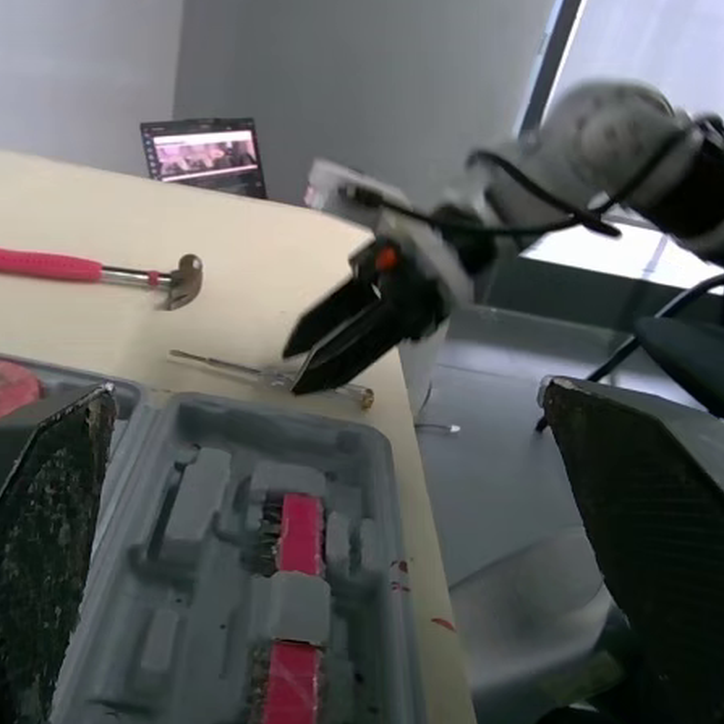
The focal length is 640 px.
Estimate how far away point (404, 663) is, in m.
0.209
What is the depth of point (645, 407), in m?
0.078
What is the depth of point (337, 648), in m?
0.221
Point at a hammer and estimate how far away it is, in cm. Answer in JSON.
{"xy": [182, 284], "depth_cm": 47.3}
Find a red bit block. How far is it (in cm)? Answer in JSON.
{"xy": [300, 511], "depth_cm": 26.6}
